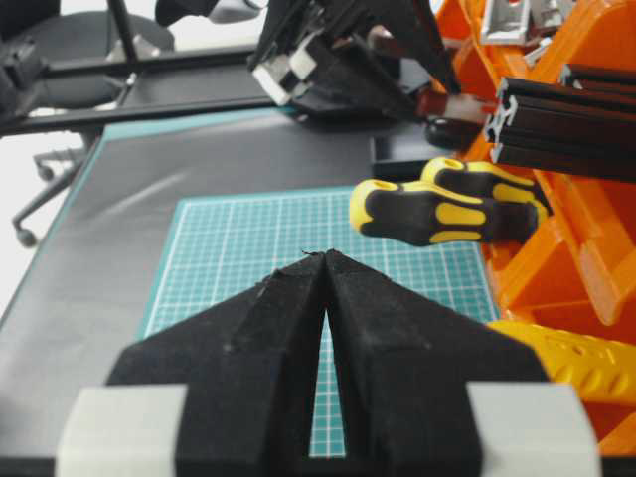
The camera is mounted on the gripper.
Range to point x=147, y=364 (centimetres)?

Around 7.3 centimetres

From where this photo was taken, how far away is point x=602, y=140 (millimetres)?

Around 181 millimetres

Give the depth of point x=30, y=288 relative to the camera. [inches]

Around 22.6 inches

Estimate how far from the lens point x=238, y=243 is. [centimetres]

Around 58.4 centimetres

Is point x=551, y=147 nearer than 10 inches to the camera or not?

Yes

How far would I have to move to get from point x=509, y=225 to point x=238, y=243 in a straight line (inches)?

Around 12.7 inches

